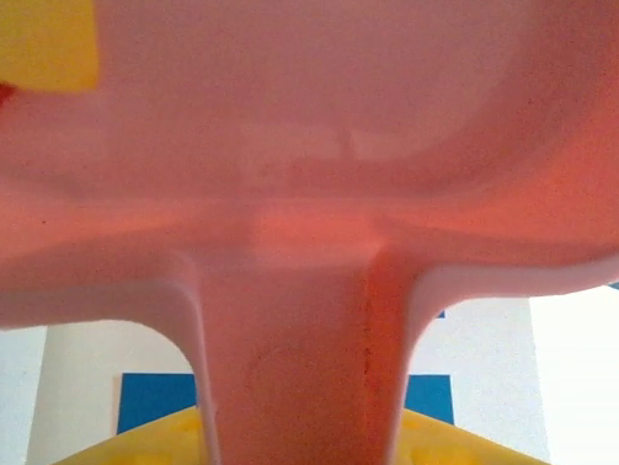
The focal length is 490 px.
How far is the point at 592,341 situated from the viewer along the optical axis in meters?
0.938

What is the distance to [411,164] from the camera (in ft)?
0.291

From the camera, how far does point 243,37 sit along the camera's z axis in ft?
0.268

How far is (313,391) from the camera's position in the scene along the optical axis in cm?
6.4

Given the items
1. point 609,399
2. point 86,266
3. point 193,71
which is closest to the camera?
point 86,266

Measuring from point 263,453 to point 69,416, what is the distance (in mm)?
893

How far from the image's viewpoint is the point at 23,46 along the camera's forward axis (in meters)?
0.075

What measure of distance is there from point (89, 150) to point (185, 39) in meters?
0.025

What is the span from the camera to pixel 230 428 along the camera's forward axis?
0.063 metres

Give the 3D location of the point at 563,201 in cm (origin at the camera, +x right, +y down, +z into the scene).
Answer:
(4.1, -0.5, 8.1)

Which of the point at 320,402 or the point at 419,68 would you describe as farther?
the point at 419,68

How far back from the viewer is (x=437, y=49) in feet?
0.287

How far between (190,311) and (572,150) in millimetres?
70

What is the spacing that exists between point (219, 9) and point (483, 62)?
1.87 inches

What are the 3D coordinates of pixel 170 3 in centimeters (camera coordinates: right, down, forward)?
(-2.3, -3.7, 7.8)

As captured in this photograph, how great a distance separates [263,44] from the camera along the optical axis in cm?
8.3

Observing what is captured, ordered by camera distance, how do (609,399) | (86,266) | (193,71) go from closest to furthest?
(86,266) → (193,71) → (609,399)

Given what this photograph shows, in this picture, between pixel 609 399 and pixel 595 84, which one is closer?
pixel 595 84

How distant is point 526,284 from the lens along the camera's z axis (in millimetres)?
65

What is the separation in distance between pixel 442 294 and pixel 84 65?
6.6cm

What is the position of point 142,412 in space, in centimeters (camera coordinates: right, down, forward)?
(-29.6, 31.9, 83.0)
